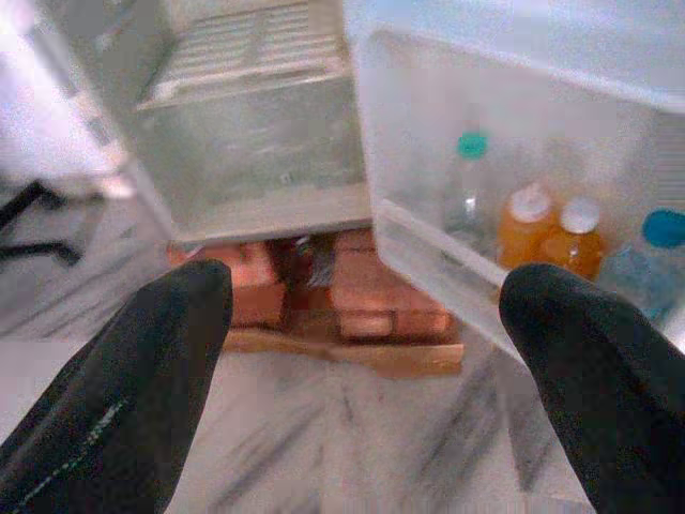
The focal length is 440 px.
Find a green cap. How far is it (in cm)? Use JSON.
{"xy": [472, 147], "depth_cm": 46.6}
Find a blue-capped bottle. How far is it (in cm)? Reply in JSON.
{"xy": [643, 272], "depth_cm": 40.7}
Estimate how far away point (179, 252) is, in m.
0.841
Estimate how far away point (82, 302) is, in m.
1.061
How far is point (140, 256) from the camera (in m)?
1.134
